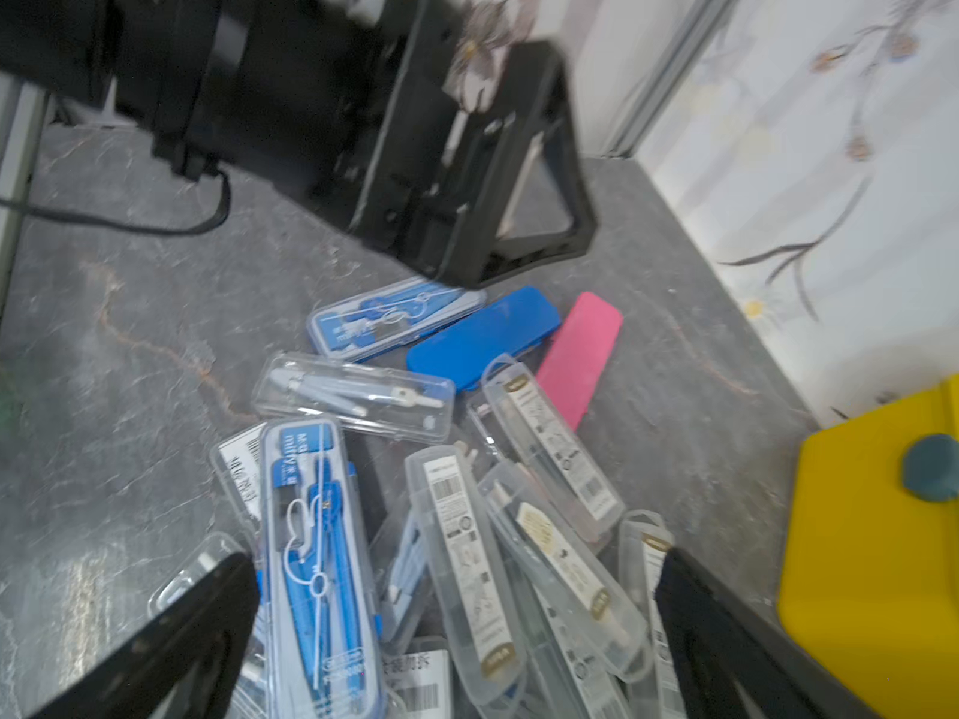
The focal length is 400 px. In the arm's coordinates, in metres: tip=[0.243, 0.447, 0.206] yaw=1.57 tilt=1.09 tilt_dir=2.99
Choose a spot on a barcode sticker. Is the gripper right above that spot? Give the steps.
Barcode sticker: at (415, 672)
Where the gripper would land: (373, 619)
Offset right in the image ≈ 0.031 m
Offset up in the image ≈ -0.022 m
Image right, in the arm's axes = (cos(yaw), sin(yaw)) = (cos(1.57), sin(1.57)) = (0.001, 1.000)
Image up, in the arm's axes = (-sin(yaw), cos(yaw)) = (-1.000, 0.001)
Move = offset right × image right + offset up × image up = 0.031 × (0.001, 1.000) + (-0.022) × (-1.000, 0.001) = (0.022, 0.031) m
New position = tip + move = (0.243, 0.447) + (0.022, 0.031) = (0.265, 0.478) m
Distance to move = √(0.022² + 0.031²) = 0.038 m
Lined up (within 0.02 m)? 0.038 ≥ 0.02, so no
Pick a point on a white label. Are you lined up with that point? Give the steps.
White label: at (443, 475)
Where the gripper would land: (373, 619)
Offset right in the image ≈ 0.037 m
Offset up in the image ≈ 0.076 m
Image right, in the arm's axes = (cos(yaw), sin(yaw)) = (cos(1.57), sin(1.57)) = (0.001, 1.000)
Image up, in the arm's axes = (-sin(yaw), cos(yaw)) = (-1.000, 0.001)
Move = offset right × image right + offset up × image up = 0.037 × (0.001, 1.000) + 0.076 × (-1.000, 0.001) = (-0.076, 0.037) m
New position = tip + move = (0.243, 0.447) + (-0.076, 0.037) = (0.167, 0.484) m
Distance to move = √((-0.076)² + 0.037²) = 0.085 m
Lined up (within 0.02 m)? 0.085 ≥ 0.02, so no
